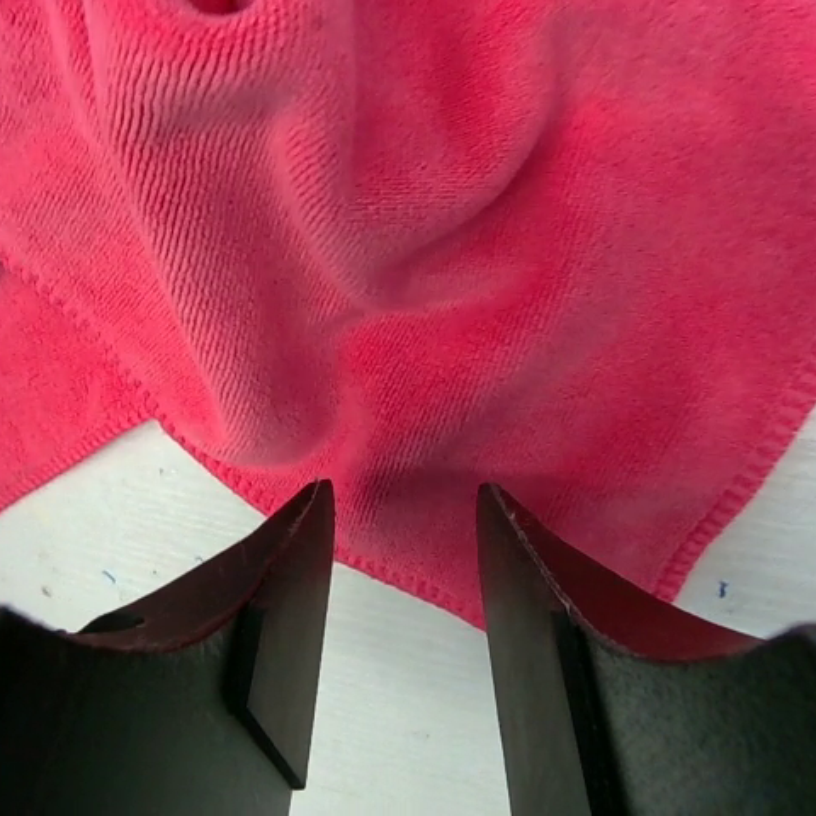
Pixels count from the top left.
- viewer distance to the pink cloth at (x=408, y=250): 5 inches
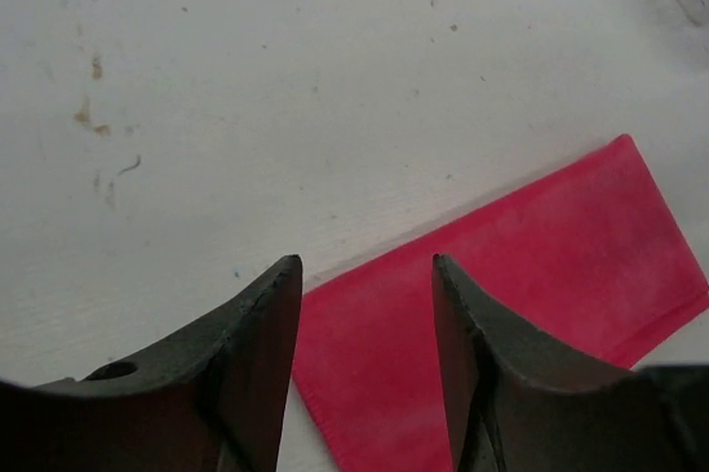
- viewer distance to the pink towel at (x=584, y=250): 14 inches
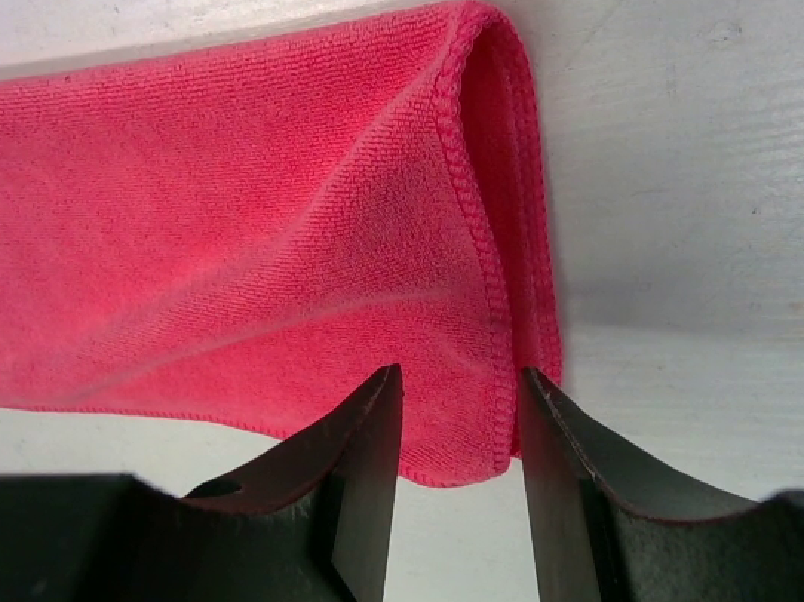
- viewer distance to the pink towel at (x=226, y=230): 7 inches
